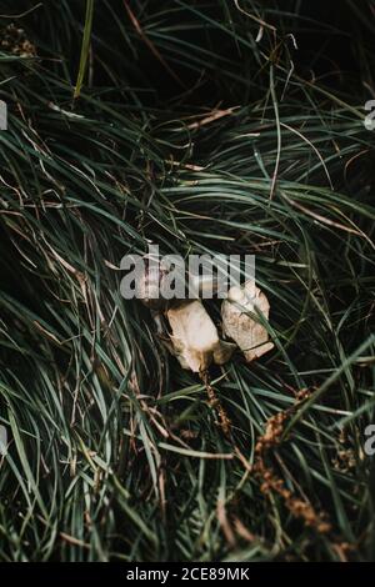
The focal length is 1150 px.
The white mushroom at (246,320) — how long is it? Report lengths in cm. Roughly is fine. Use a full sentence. Judging from the image, the white mushroom at (246,320) is about 5 centimetres long.
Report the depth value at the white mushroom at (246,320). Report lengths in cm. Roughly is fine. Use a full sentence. The white mushroom at (246,320) appears at a camera distance of 77 centimetres.
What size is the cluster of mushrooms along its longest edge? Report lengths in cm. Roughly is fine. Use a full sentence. The estimate for the length of the cluster of mushrooms is 9 centimetres.
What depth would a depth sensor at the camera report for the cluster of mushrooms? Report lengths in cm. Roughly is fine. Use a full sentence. The camera is separated from the cluster of mushrooms by 77 centimetres.
